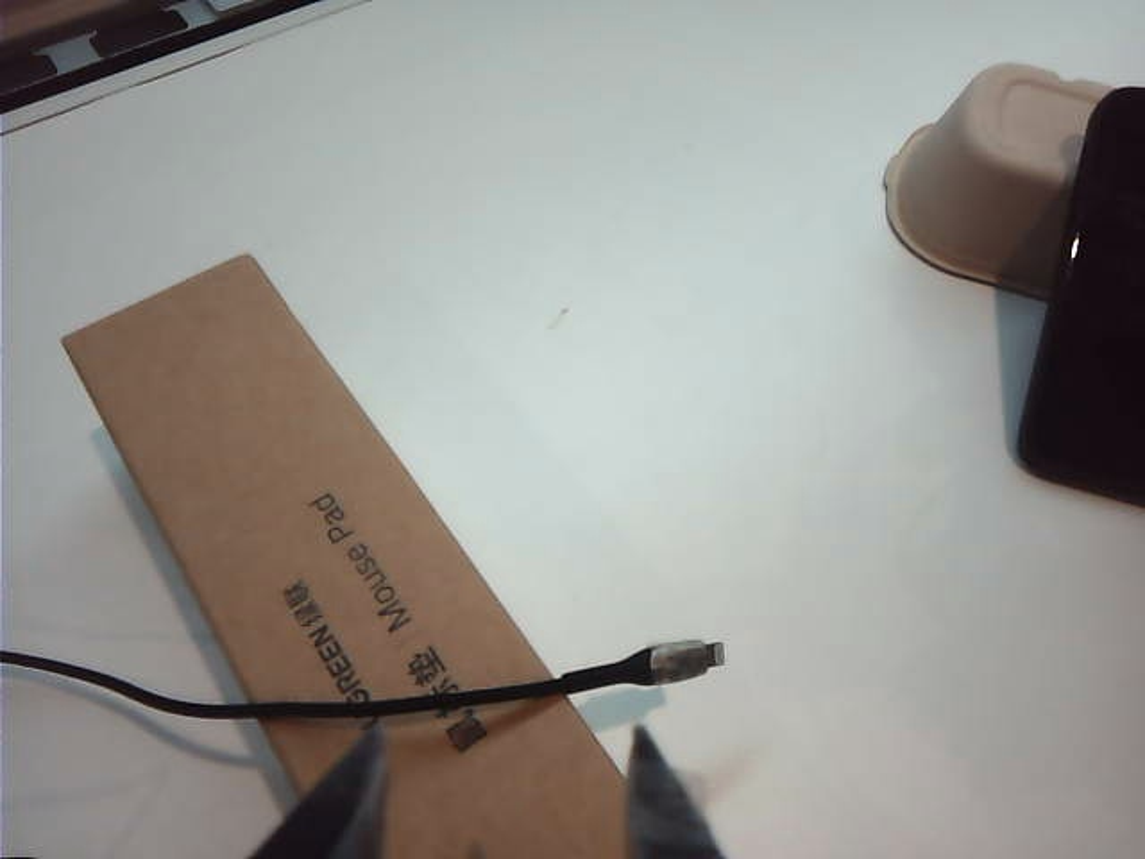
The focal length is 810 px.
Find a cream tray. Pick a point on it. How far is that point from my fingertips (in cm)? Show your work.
Where the fingertips would meet: pixel (508, 757), depth ≈ 9.5 cm
Cream tray: pixel (983, 169), depth ≈ 36.0 cm
Ahead = object depth - fingertip depth = 36.0 - 9.5 = 26.5 cm
Right of the fingertips ≈ 18.4 cm
Down from the fingertips ≈ -15.4 cm
Straight-line distance = sqrt(ahead^2 + right^2 + down^2) = sqrt(26.5^2 + 18.4^2 + (-15.4)^2) = 35.7 cm
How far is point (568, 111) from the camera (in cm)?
43.9
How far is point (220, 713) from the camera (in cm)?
23.0
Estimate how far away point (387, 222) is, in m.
0.391
